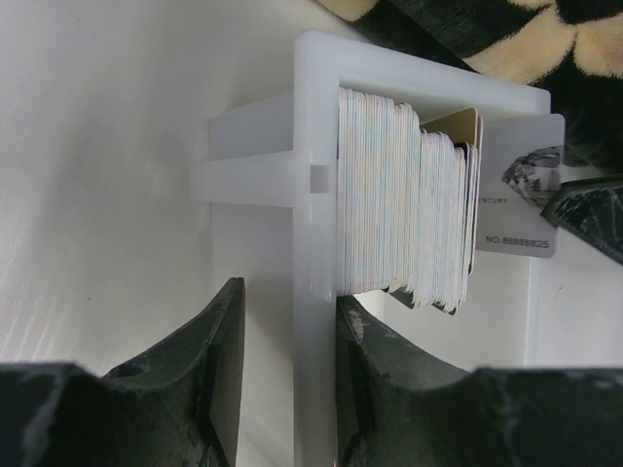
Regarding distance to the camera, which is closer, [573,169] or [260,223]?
[260,223]

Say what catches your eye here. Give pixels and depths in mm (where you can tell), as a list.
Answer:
- credit cards [398, 214]: 120 mm
- silver-grey card [519, 209]: 169 mm
- clear box [316, 117]

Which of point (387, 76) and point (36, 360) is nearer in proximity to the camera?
point (387, 76)

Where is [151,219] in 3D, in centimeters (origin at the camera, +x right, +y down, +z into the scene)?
(-6.0, -0.5, 15.4)

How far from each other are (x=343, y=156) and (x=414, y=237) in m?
0.035

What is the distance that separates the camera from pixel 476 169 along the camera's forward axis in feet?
0.445

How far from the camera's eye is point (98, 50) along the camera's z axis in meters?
0.138

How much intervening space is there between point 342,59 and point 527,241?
110 mm

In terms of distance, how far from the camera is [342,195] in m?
0.108

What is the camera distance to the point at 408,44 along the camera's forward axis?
0.204 meters

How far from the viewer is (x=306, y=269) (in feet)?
0.339

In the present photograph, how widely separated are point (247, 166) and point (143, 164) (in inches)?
1.97

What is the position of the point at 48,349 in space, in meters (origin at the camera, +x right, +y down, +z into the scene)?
(-0.089, 0.039, 0.136)

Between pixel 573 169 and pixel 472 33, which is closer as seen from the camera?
pixel 472 33

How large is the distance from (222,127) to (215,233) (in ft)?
0.136

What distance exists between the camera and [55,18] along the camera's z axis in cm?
13.0

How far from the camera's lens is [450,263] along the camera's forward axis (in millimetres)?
134

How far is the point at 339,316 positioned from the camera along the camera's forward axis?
10.6 centimetres
